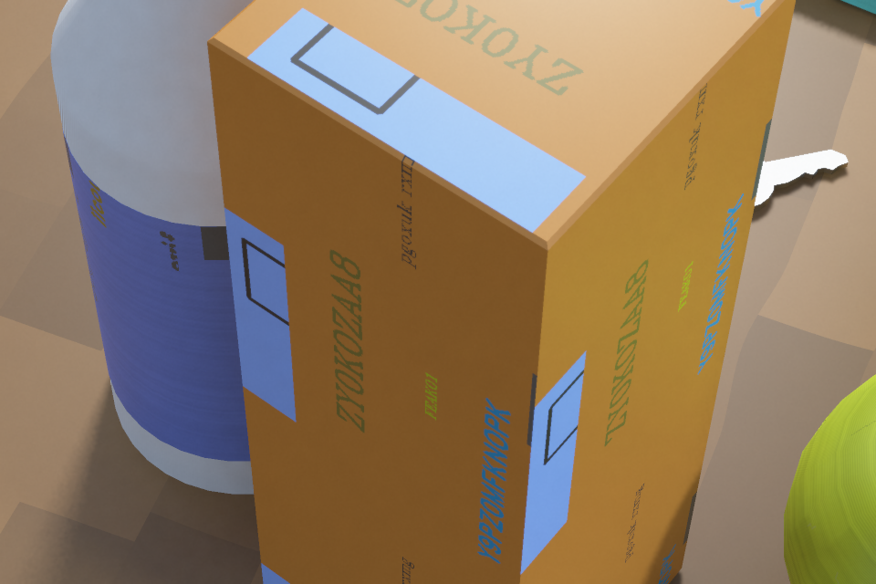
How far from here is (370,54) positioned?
1.187ft

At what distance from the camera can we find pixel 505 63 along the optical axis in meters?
0.36

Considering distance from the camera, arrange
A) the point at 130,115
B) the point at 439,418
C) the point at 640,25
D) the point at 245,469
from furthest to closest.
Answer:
the point at 245,469 → the point at 130,115 → the point at 439,418 → the point at 640,25

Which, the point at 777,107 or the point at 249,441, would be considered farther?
the point at 777,107

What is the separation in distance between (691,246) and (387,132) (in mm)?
73

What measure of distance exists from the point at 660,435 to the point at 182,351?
111 millimetres

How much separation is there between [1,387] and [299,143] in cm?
21.6

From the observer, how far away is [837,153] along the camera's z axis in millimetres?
603

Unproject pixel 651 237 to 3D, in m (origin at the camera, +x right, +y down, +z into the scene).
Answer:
(0.036, -0.009, 0.379)

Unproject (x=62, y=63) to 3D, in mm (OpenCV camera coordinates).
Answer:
(-75, -46, 454)

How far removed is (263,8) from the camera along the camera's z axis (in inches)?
14.46

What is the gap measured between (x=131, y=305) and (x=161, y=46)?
3.01 inches

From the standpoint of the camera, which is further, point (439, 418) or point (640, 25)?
point (439, 418)

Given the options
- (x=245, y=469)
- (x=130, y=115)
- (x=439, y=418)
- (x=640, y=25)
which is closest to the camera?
(x=640, y=25)

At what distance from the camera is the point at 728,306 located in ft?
1.45

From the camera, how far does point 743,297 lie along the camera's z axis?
578 mm

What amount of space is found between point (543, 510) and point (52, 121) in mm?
249

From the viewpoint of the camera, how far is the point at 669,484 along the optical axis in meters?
0.48

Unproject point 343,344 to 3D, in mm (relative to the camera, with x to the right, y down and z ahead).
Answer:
(-17, 9, 404)

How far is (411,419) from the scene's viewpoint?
0.41m

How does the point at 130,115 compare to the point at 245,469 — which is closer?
the point at 130,115

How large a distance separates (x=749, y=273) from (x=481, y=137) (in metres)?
0.24

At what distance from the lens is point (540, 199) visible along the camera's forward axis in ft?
1.13
